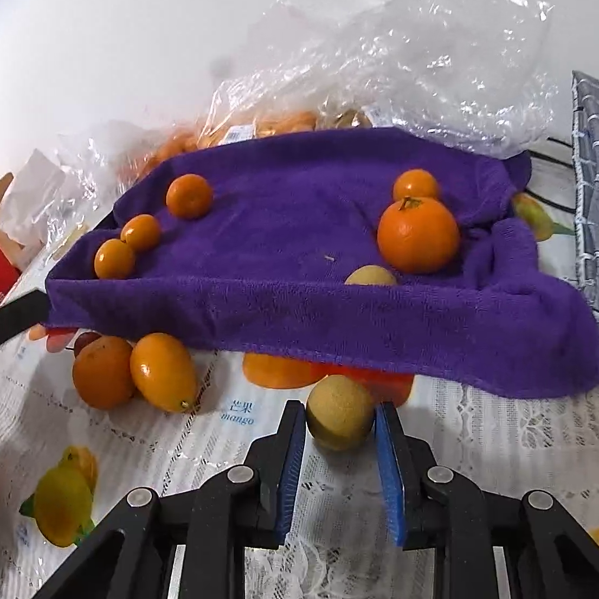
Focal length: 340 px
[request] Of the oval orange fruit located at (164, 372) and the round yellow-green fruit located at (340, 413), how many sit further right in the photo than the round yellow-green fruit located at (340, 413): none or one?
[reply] none
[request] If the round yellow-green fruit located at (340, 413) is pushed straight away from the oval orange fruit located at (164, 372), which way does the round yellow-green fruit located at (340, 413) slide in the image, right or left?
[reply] right
